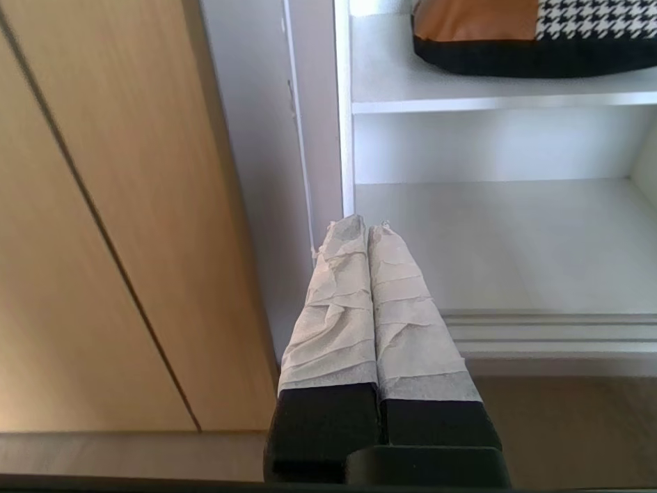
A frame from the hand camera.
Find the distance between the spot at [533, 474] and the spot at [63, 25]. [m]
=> 0.850 metres
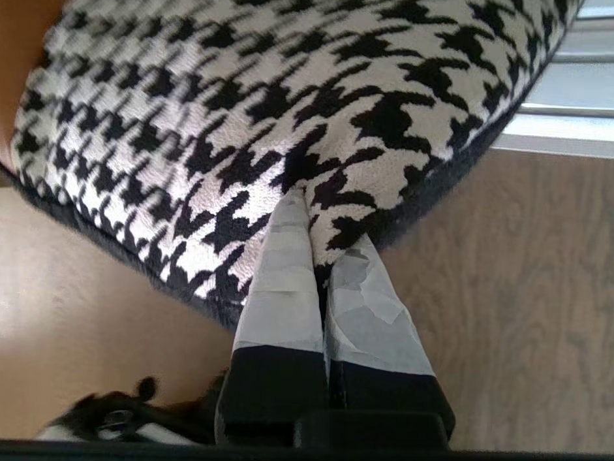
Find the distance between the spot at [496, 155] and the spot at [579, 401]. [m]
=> 0.247 metres
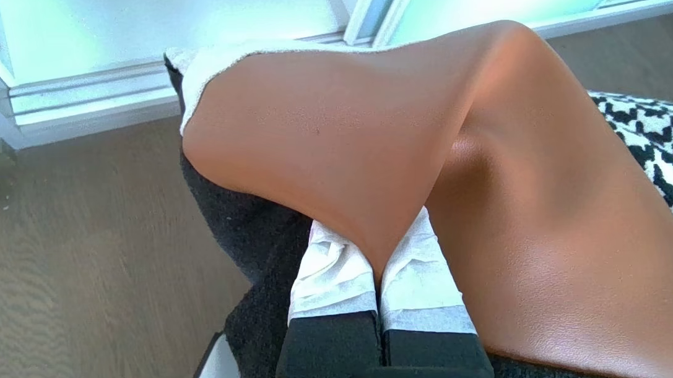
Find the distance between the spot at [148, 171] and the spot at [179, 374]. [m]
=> 0.421 metres
